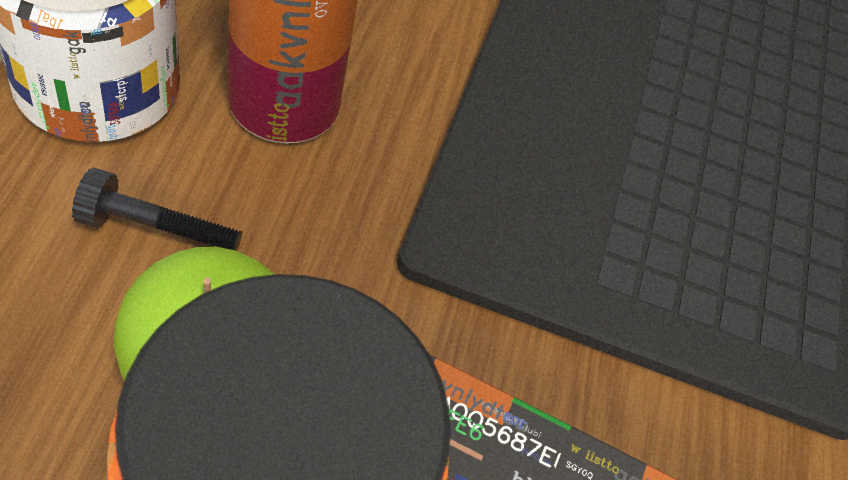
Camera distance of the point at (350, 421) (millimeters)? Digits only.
211
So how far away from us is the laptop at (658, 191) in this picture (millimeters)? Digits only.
447
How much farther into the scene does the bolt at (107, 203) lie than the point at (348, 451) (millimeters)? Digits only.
177
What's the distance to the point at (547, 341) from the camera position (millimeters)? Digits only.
405
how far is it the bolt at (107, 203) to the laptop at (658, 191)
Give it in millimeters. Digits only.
251
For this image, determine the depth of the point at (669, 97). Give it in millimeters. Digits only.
482
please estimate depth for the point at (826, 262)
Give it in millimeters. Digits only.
441
